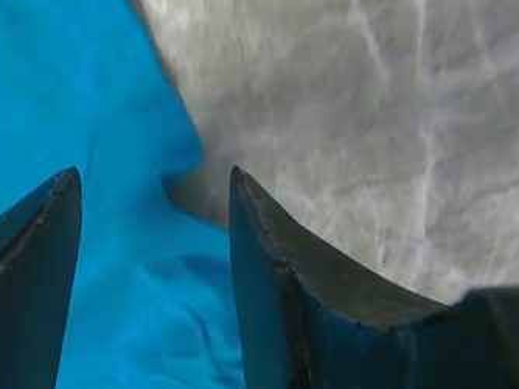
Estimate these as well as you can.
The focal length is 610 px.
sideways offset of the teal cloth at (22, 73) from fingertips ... 39 mm to the left
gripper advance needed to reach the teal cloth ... 41 mm
